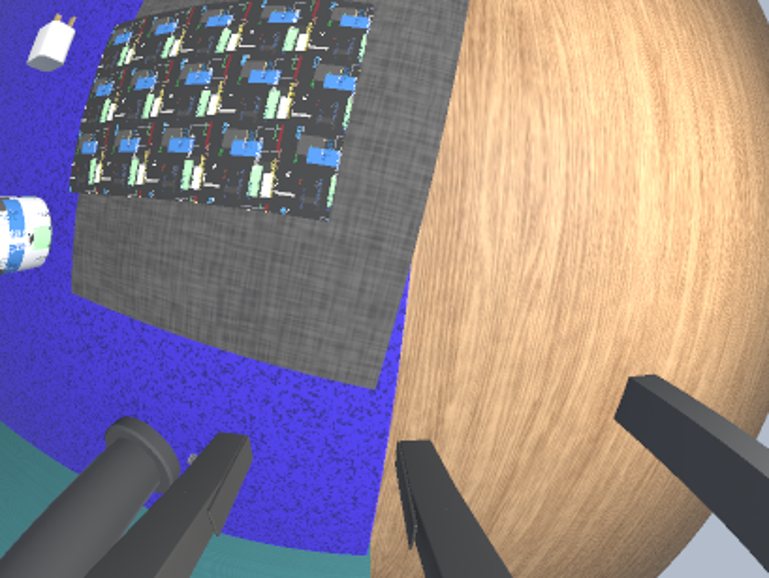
### Estimate how far from the lens the book is.
Approximately 18 centimetres.

### Measure the gap from the fingertips to the can.
Approximately 32 centimetres.

### sideways and vertical correction to aim the gripper at the book?
Left 8 centimetres; up 16 centimetres.

### what correction lines the end effector up with the spot at (416,217)? horizontal and vertical
Right 5 centimetres; up 8 centimetres.

### Report the distance the spot at (416,217) lies ahead of the fingertips along the gripper's heading.
Approximately 13 centimetres.

